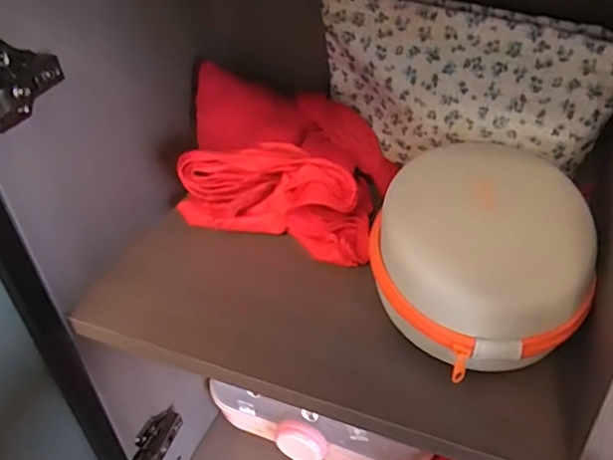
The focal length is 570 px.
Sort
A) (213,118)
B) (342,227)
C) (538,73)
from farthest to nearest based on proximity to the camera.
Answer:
(213,118), (342,227), (538,73)

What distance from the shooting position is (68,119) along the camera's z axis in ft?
1.440

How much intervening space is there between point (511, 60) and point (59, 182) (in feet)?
1.178

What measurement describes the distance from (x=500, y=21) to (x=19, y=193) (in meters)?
0.369

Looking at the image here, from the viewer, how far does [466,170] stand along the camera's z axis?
42.7cm

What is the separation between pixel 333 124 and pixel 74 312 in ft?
0.916

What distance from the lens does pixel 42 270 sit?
421 millimetres

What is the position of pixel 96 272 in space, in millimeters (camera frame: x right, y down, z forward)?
(-178, 36, 478)

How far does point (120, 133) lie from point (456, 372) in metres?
0.338

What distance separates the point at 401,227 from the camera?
0.386 meters

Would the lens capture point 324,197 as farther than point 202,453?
No

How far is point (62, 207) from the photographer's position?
0.446 meters

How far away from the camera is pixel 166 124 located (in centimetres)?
53.6

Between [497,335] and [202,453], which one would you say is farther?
[202,453]

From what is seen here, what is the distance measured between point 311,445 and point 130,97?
1.333ft

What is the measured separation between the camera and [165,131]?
53.7 centimetres

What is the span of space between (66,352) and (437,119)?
0.364 meters

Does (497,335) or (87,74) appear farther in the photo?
(87,74)

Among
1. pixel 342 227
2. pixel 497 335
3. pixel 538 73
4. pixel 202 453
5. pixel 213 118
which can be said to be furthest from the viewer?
pixel 202 453

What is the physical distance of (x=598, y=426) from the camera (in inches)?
11.30

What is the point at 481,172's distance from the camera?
42.2 cm

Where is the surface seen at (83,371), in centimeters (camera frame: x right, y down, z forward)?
(-19.6, 12.5, 49.8)

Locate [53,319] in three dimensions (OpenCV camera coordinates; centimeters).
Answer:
(-20.0, 7.0, 44.8)
